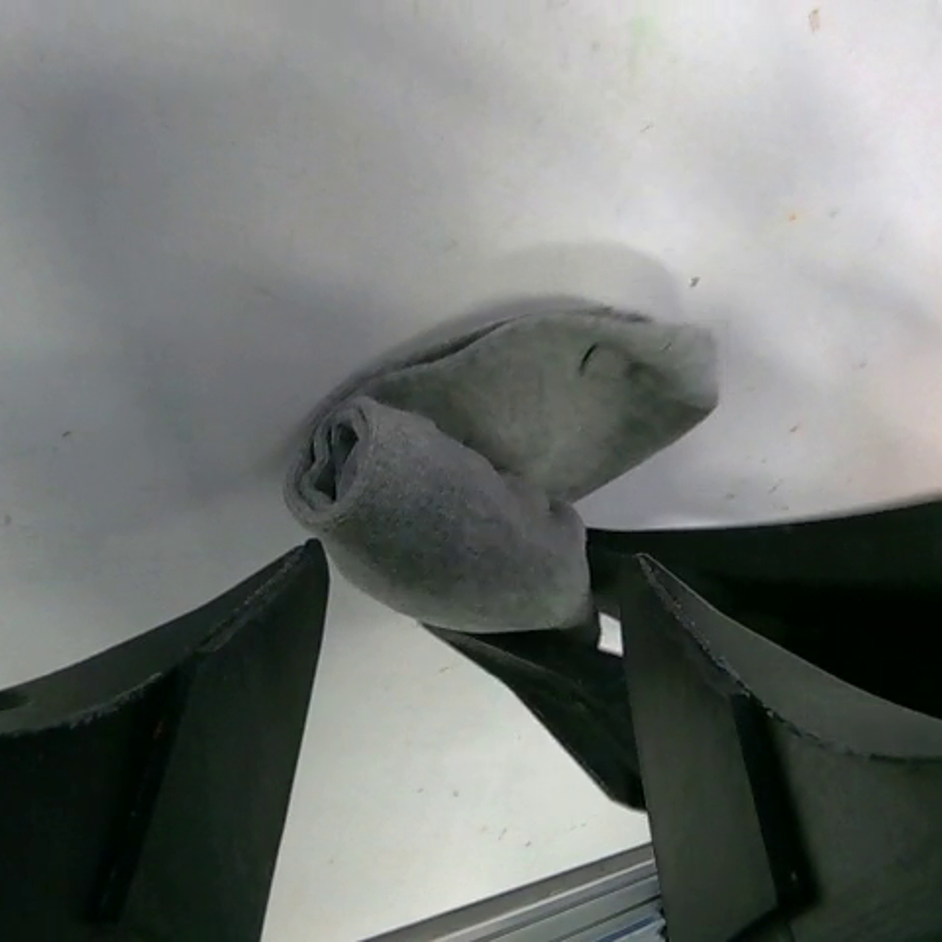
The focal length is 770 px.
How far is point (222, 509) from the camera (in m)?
0.18
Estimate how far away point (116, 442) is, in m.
0.15
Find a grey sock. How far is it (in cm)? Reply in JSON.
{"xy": [442, 466], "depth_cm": 16.2}
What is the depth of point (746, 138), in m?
0.21
